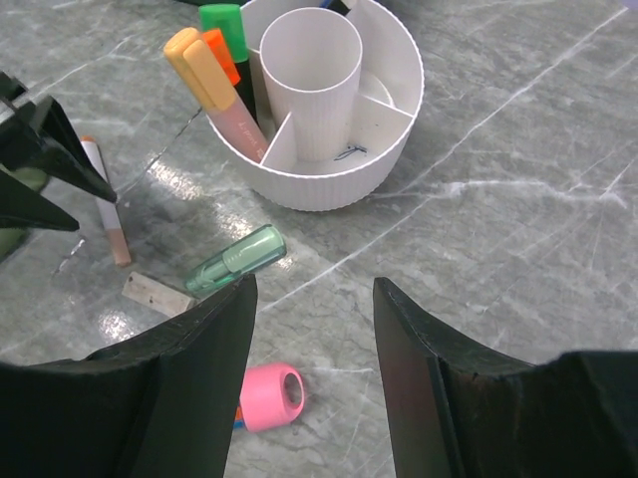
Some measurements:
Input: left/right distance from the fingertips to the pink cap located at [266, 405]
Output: Maybe 3.4 cm left.
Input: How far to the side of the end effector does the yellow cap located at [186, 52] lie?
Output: About 7.1 cm left, I think.
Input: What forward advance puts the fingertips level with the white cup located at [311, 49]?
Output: Around 18.5 cm to go.
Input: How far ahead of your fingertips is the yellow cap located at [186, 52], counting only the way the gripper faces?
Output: Looks like 12.9 cm.
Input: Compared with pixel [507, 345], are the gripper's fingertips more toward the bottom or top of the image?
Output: The gripper's fingertips are closer to the top edge than pixel [507, 345].
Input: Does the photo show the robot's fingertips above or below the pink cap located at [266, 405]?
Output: The robot's fingertips appear above the pink cap located at [266, 405] in the photo.
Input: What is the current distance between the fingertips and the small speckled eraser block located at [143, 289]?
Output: 21.1 cm away.
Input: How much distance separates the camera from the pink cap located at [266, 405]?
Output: The depth is 26.0 cm.
